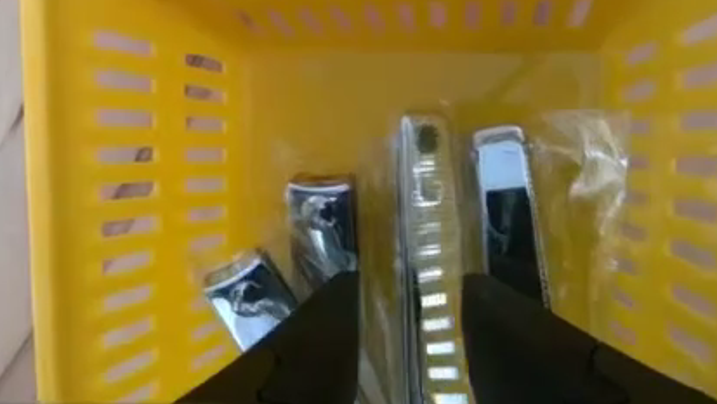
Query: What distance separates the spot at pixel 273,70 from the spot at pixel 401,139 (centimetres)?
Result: 3.8 cm
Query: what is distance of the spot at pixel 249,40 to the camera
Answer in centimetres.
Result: 12.8 cm
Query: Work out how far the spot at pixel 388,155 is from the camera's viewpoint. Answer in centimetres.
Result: 13.1 cm
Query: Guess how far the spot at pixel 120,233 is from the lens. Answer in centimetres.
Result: 10.5 cm
